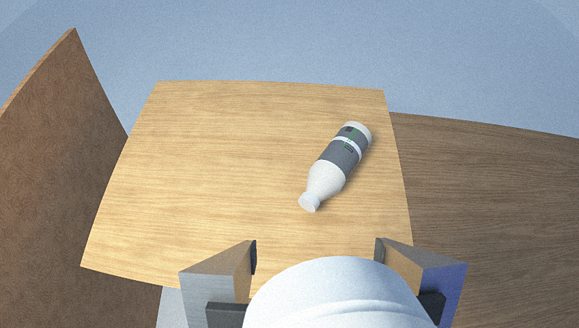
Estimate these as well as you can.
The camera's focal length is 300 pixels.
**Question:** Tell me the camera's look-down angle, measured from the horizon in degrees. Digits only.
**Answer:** 54

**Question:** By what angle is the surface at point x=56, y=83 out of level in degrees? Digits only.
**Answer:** 90

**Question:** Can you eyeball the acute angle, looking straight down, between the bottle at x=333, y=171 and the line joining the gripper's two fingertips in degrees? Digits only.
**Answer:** 56

